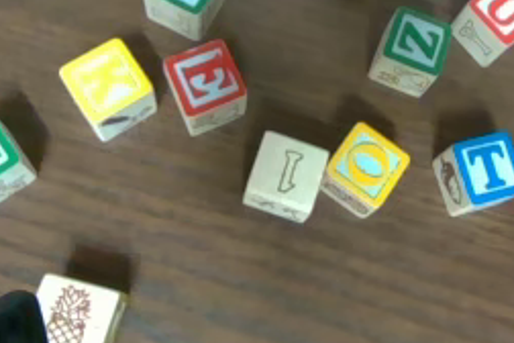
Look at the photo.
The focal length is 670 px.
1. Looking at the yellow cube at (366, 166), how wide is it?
2.9cm
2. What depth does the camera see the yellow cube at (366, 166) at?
29.6cm
